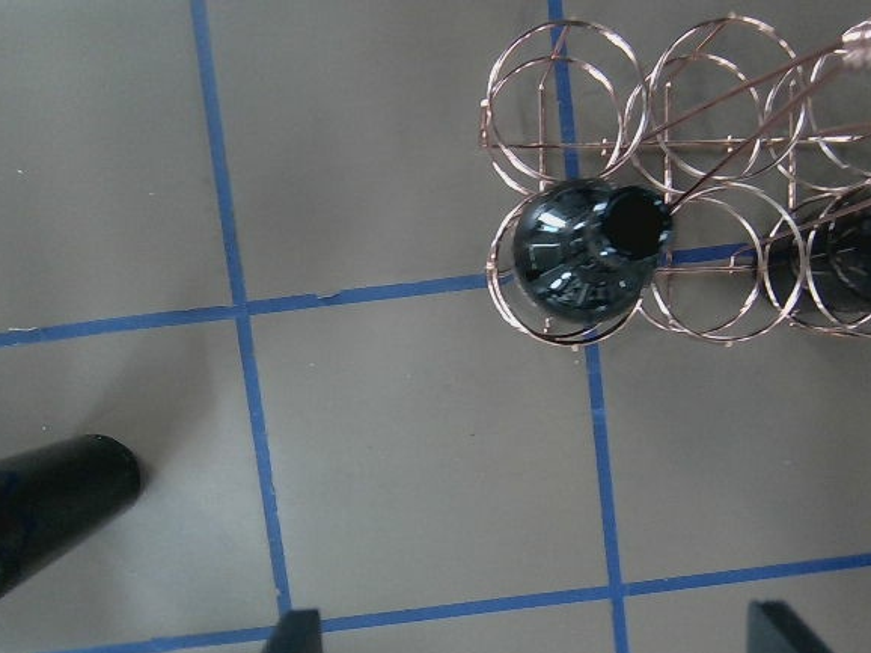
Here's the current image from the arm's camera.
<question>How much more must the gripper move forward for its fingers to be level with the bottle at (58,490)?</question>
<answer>9.7 in</answer>
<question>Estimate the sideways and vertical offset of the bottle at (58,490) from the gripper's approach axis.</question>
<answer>left 10.2 in, then down 1.6 in</answer>
